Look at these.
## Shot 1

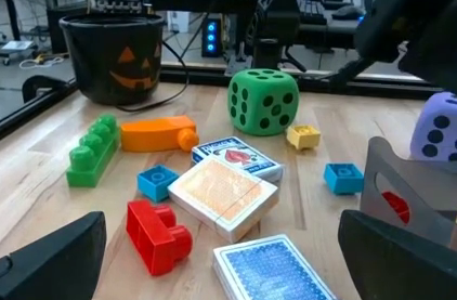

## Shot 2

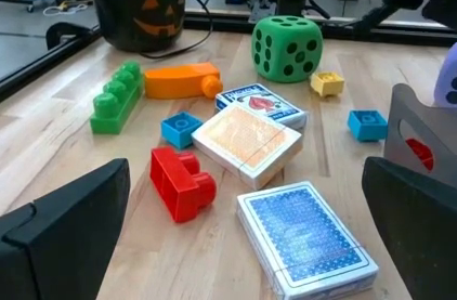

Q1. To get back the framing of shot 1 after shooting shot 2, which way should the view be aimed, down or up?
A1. Up.

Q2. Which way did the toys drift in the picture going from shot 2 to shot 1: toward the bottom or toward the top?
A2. Toward the bottom.

